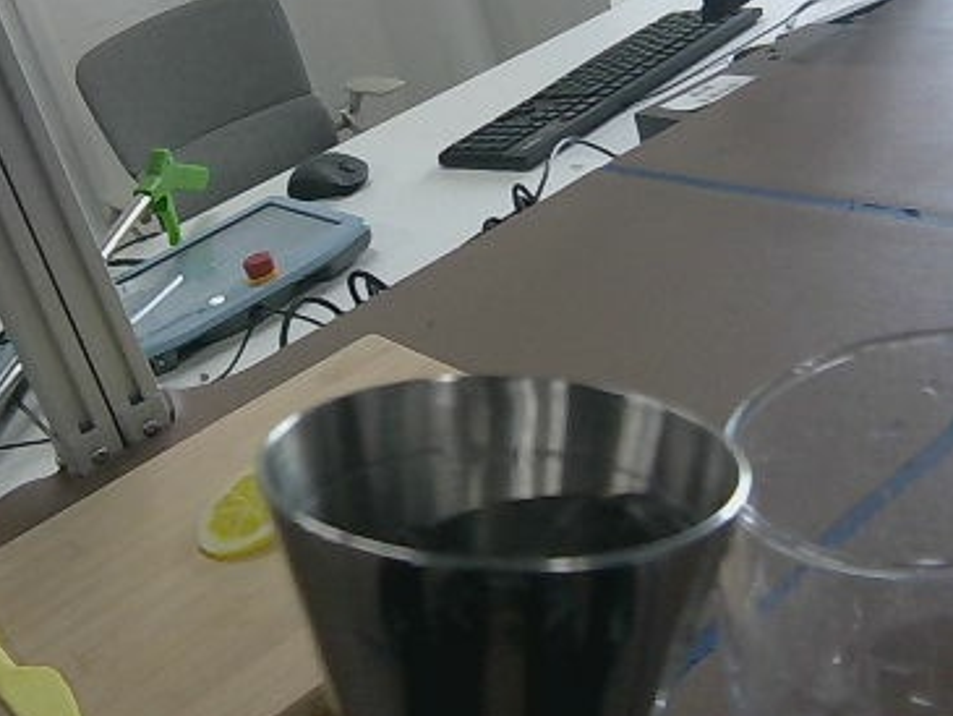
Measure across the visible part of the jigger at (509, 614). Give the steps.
Actual size ≈ 5.5 cm
Edge pixels: (304, 614), (701, 614)
Size in pixels = 701 − 304 = 397 px
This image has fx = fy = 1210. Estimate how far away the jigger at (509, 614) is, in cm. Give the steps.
Depth = focal length × actual size / size in pixels = 1210 × 5.5 / 397 = 16.8 cm
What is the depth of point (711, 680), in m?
0.419
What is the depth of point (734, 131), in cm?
89.3
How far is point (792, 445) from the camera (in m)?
0.209
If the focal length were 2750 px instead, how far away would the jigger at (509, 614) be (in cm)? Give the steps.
Depth = focal length × actual size / size in pixels = 2750 × 5.5 / 397 = 38.1 cm
